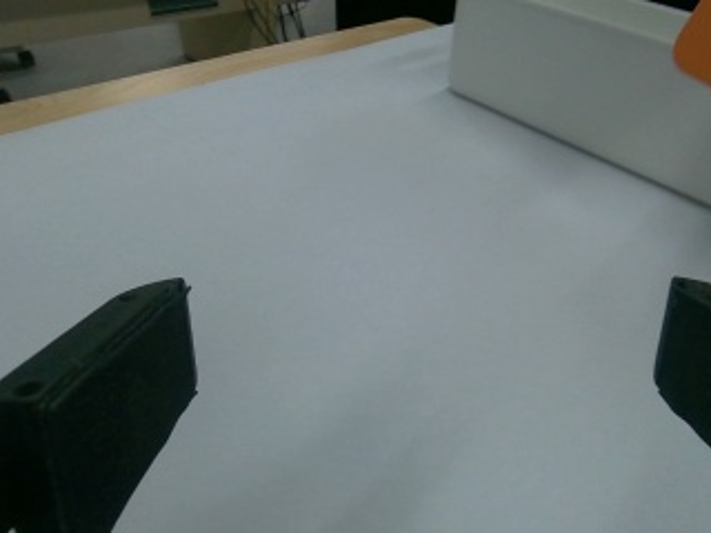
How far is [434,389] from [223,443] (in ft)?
0.29

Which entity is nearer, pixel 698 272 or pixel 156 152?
pixel 698 272

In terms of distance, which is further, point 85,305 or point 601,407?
point 85,305

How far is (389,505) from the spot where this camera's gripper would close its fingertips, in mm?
98

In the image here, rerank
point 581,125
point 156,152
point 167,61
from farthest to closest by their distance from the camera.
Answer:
point 167,61, point 581,125, point 156,152

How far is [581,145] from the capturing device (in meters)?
0.38

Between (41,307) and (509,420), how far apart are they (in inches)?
8.58

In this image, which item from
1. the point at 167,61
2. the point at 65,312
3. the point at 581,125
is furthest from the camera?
the point at 167,61

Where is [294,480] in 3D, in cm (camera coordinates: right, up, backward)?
(-2.2, -7.8, -17.6)

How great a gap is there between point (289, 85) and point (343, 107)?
2.38 inches

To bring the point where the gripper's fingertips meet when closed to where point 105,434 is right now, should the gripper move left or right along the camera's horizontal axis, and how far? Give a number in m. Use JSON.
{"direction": "left", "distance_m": 0.048}

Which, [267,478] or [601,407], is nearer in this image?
[267,478]

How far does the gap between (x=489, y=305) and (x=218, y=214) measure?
0.17 metres

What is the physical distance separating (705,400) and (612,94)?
32.5 centimetres

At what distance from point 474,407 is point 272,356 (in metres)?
0.09

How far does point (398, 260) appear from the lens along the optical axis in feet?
0.89

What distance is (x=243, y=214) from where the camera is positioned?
0.29m

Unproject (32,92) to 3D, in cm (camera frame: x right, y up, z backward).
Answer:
(-108.0, 58.4, -164.3)

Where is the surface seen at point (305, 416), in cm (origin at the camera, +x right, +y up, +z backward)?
(-2.0, -6.1, -19.6)

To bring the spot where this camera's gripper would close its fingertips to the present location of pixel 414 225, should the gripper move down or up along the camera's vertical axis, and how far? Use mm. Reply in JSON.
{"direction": "up", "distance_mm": 33}

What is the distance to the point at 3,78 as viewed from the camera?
66.53 inches

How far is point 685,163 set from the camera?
32.7 cm

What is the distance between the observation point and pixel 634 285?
0.27 metres

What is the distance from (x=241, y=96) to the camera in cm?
40.9

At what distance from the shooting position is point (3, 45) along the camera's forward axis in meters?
1.15

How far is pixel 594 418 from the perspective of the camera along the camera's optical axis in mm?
203

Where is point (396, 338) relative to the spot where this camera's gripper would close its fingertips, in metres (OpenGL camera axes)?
(0.006, -0.027, -0.116)
